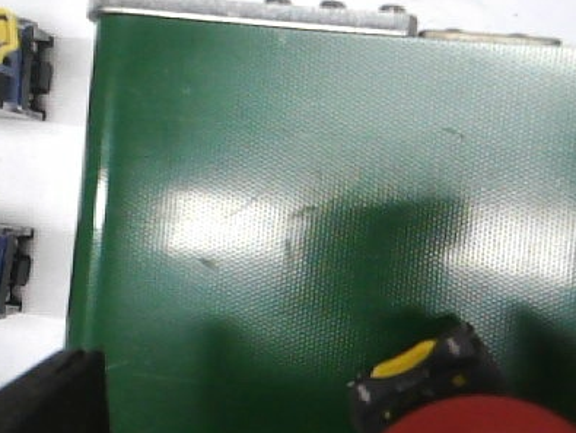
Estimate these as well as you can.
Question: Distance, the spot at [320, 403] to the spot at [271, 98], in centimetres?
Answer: about 7.2 centimetres

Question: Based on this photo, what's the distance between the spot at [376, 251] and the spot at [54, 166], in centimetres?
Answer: about 13.3 centimetres

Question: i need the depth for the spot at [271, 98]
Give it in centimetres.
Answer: about 16.9 centimetres

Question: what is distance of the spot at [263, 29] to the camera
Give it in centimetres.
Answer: about 16.9 centimetres

